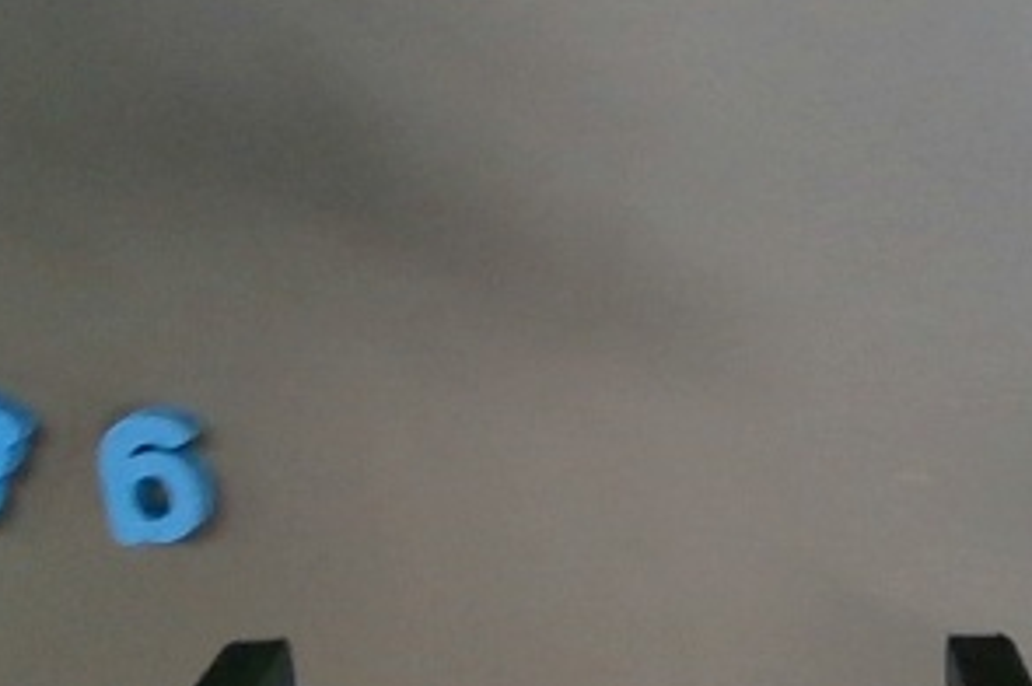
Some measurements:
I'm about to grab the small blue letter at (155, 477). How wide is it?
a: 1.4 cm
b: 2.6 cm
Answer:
b
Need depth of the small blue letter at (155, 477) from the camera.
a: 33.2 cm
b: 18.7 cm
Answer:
a
